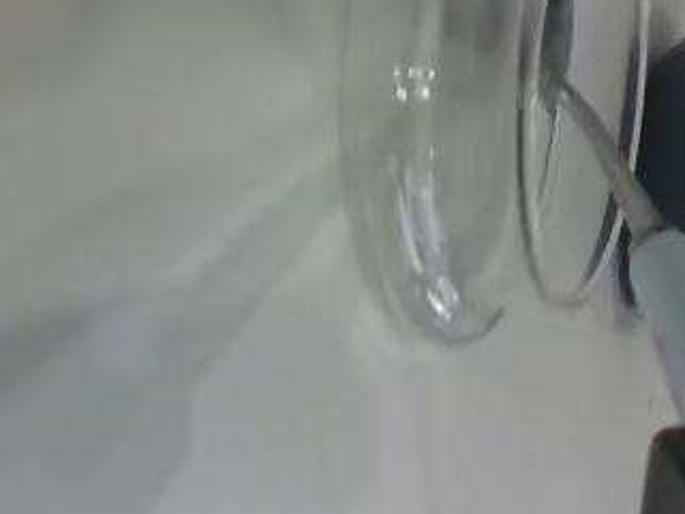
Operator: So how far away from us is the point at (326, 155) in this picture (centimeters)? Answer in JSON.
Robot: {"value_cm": 18.5}
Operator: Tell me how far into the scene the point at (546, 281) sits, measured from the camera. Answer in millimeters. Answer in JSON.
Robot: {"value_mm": 300}
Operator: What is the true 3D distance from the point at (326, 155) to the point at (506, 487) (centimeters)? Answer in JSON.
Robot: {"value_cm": 12.5}
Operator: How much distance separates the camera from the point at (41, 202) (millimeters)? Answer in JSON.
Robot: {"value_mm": 127}
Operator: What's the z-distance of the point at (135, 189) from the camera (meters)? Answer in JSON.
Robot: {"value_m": 0.142}
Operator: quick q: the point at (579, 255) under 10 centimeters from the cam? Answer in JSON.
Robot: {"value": false}
